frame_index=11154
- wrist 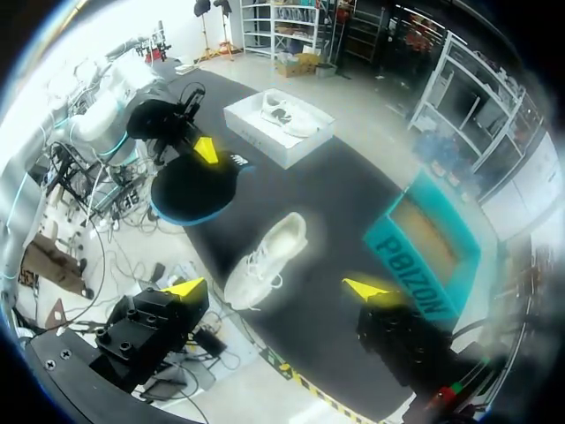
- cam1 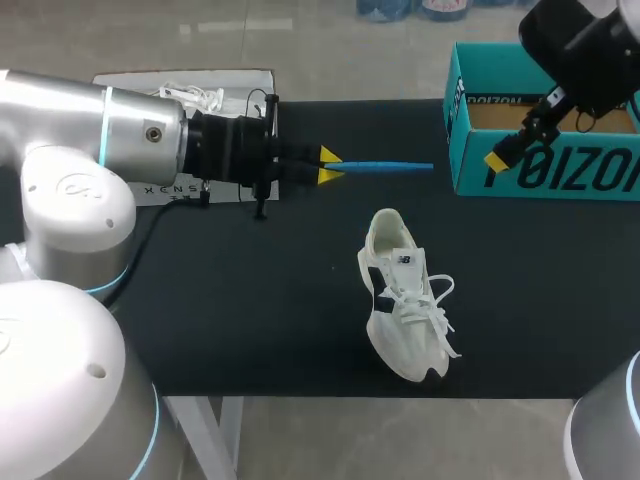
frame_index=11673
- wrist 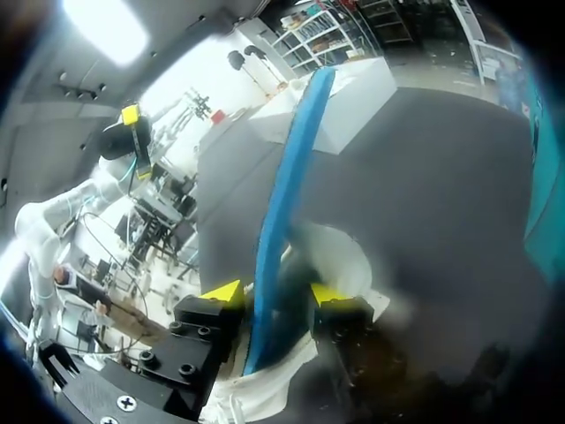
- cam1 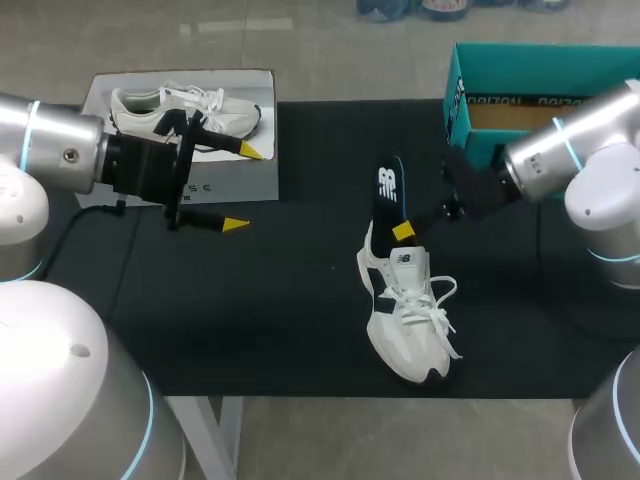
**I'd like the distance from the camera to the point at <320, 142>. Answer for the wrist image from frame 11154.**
684 millimetres.

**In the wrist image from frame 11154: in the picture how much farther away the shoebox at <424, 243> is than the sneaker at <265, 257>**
101 millimetres.

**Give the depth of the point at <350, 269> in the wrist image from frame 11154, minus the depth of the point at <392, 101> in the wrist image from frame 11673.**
180 millimetres.

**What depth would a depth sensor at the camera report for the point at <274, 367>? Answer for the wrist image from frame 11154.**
905 millimetres.

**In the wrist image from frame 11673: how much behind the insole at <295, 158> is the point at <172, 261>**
2474 millimetres.

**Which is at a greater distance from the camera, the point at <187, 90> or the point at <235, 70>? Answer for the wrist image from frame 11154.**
The point at <235, 70>.

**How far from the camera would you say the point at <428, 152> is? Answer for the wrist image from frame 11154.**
1628 millimetres.

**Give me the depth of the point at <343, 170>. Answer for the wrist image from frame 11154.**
647 millimetres.

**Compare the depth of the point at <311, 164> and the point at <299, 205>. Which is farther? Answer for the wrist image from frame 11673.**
The point at <311, 164>.

